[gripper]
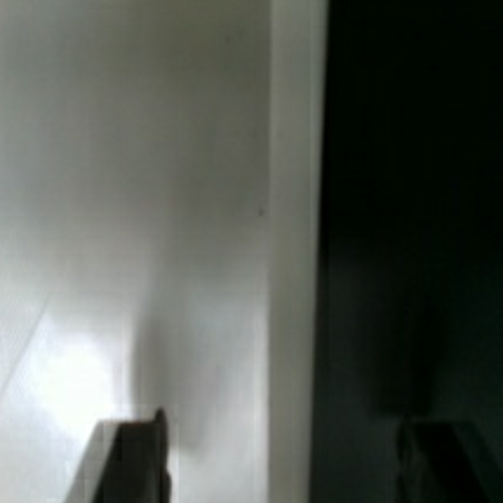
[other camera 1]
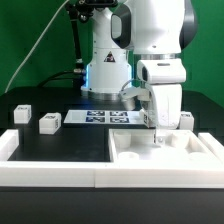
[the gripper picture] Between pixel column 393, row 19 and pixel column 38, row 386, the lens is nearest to pixel column 393, row 19.
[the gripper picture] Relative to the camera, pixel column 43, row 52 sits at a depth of 8.5 centimetres.
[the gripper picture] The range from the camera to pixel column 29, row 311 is 9.9 centimetres.
